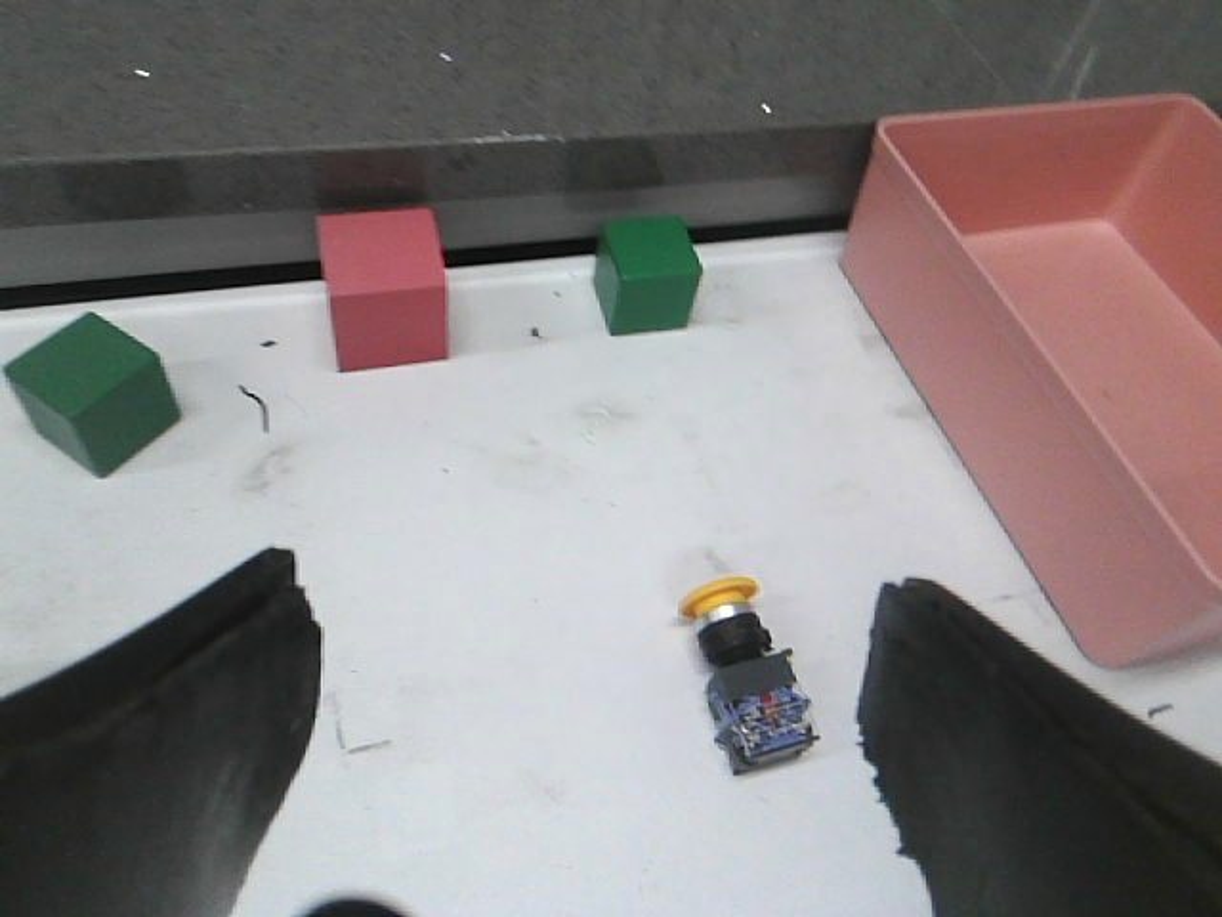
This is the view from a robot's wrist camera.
Suppose a robot drags the pink plastic bin near (1033, 256) a little to the right. Relative to the image, is that away from the centre or toward the centre?

Away from the centre.

To drag the pink plastic bin near (1033, 256) toward the middle of the image, which side of it do you hold, left or right?

Left.

